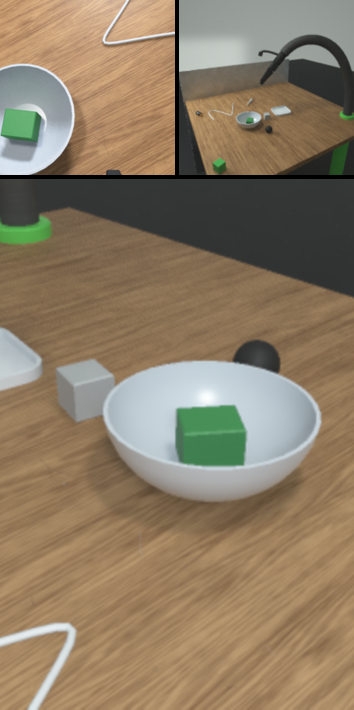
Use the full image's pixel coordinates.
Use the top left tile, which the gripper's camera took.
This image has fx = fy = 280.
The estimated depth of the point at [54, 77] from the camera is 38 cm.
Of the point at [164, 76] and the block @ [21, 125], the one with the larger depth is the point at [164, 76].
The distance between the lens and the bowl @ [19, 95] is 42 cm.
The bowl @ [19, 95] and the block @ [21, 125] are 6 cm apart.
